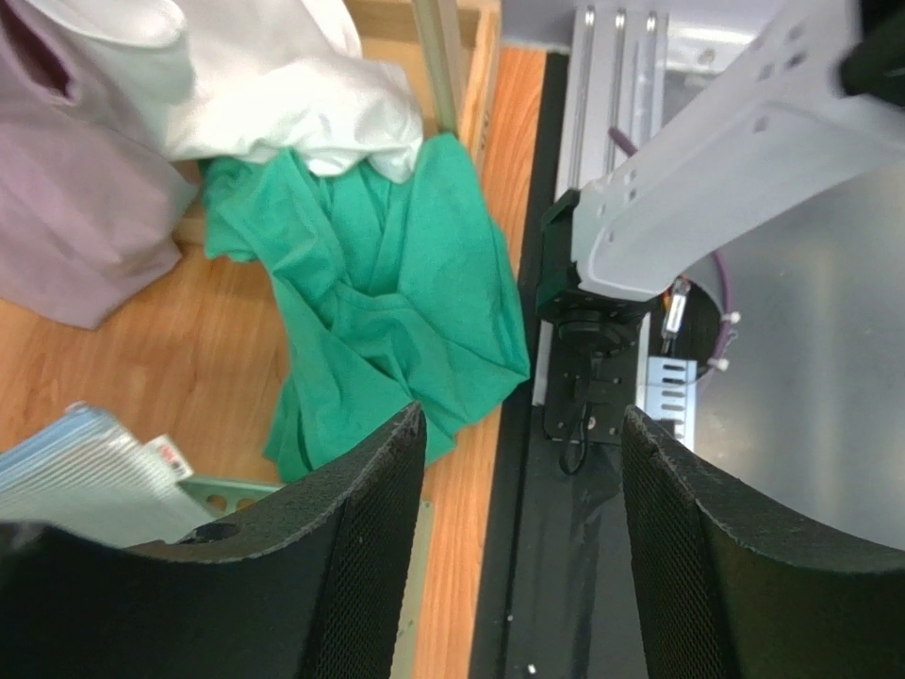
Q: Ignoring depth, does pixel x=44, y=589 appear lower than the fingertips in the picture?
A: Yes.
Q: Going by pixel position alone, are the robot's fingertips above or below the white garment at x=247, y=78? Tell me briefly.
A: The robot's fingertips appear below the white garment at x=247, y=78 in the photo.
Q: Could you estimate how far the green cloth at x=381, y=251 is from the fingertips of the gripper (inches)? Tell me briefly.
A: The gap is 12.8 inches.
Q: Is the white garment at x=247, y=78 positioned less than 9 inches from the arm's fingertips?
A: No
